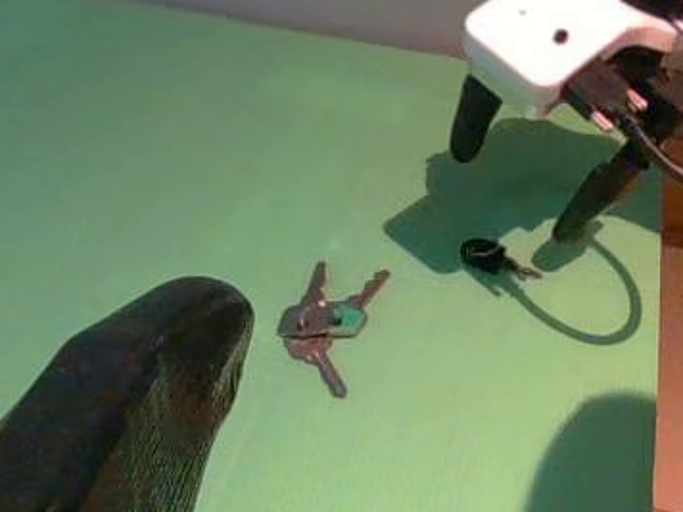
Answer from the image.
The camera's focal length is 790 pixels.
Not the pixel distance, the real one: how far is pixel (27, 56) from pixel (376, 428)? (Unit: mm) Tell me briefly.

It comes to 354 mm.

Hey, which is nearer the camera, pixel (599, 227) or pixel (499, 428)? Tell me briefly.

Going with pixel (499, 428).

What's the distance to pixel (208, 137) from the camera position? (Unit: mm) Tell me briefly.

464 mm from the camera.

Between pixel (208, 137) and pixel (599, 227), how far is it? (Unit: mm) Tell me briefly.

Roughly 229 mm in a straight line.

